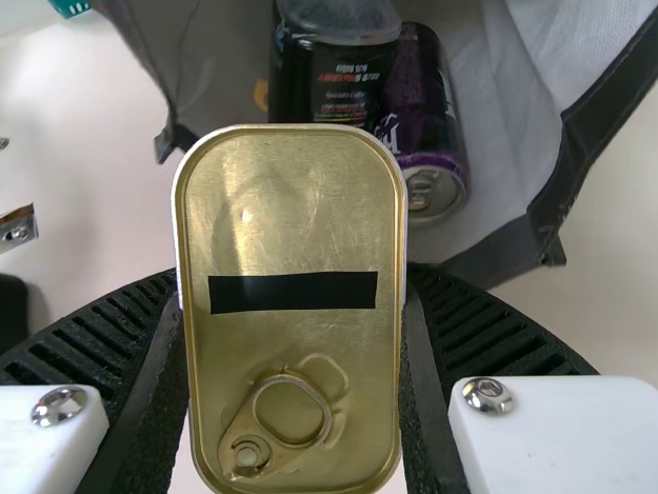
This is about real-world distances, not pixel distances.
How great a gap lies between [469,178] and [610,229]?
4.71 inches

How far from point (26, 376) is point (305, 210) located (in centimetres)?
6.3

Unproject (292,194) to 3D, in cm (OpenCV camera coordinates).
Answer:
(-0.9, -1.2, 9.7)

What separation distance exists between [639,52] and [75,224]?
14.44 inches

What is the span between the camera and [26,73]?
0.41 m

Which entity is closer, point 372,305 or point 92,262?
point 372,305

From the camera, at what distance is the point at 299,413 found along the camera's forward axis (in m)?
0.10

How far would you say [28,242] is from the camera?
32.8cm

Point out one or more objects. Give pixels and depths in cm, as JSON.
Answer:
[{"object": "dark bottle", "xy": [333, 89], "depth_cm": 22.7}]

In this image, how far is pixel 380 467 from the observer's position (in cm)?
10.5

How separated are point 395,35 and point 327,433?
192 millimetres

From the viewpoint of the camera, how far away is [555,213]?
18.5cm

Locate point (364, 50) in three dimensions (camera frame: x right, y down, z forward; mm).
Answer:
(18, -100, 209)

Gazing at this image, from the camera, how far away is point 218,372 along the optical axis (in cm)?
10.1

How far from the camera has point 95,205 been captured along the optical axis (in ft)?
1.10

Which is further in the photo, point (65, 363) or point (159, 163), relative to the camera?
point (159, 163)

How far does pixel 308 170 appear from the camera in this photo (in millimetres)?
97

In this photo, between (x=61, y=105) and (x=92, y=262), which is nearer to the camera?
(x=92, y=262)
